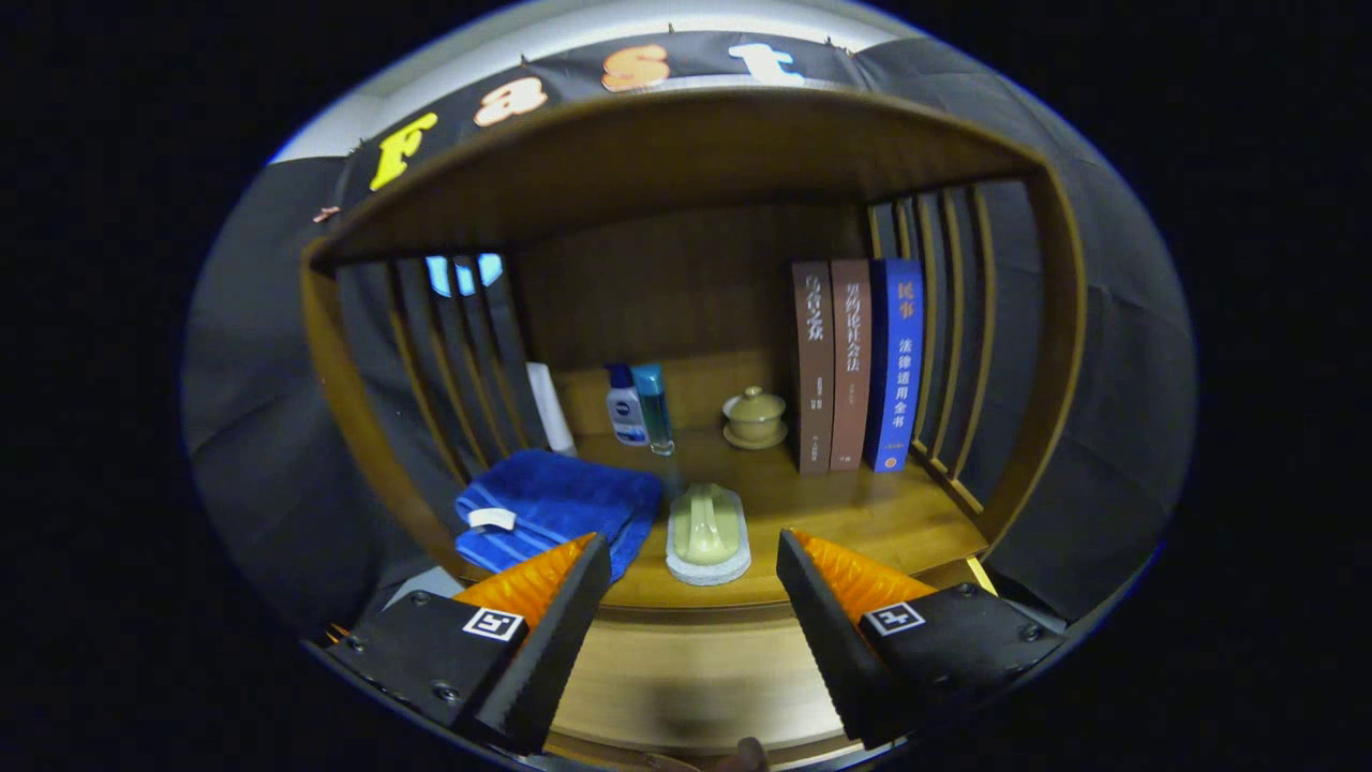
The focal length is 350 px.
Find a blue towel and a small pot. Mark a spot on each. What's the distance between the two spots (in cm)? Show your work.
Blue towel: at (569, 496), depth ≈ 31.1 cm
Small pot: at (755, 411), depth ≈ 43.8 cm
Offset across the image ≈ 21.7 cm
Depth offset = 43.8 - 31.1 = 12.7 cm
Straight-line distance = √(offset across the image² + depth offset²) = √(21.7² + 12.7²) = 25.1 cm
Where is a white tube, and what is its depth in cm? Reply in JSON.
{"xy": [540, 382], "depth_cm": 44.6}
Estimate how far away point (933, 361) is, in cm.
34.1
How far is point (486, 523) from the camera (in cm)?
26.8
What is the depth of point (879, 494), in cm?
32.9
